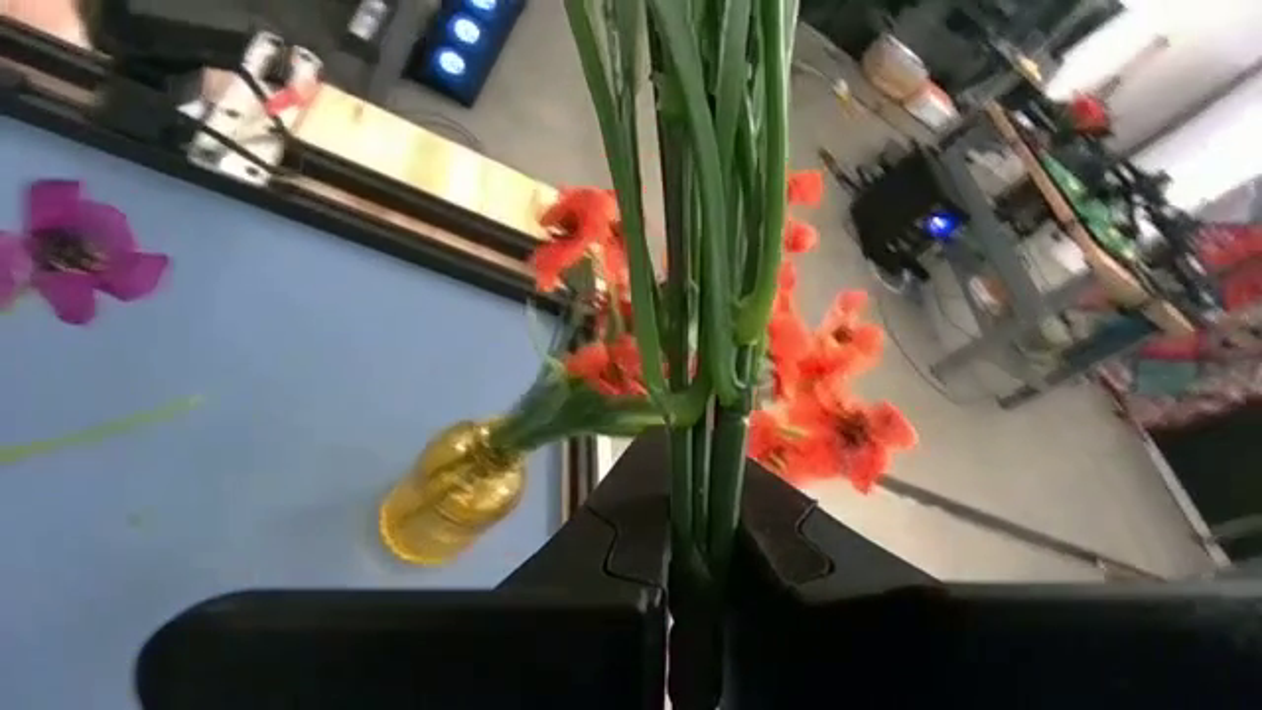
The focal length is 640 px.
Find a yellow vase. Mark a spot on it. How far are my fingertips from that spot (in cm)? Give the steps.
Where the fingertips would meet: at (690, 458), depth ~ 10.9 cm
Yellow vase: at (458, 492), depth ~ 35.9 cm
Ahead = object depth - fingertip depth = 35.9 - 10.9 = 25.0 cm
Right of the fingertips ~ -10.5 cm
Down from the fingertips ~ 6.2 cm
Total distance = sqrt(ahead**2 + right**2 + down**2) = sqrt(25.0**2 + (-10.5)**2 + 6.2**2) = 27.8 cm
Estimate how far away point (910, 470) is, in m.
2.433
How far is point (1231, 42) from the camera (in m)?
3.184
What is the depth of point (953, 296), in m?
3.411
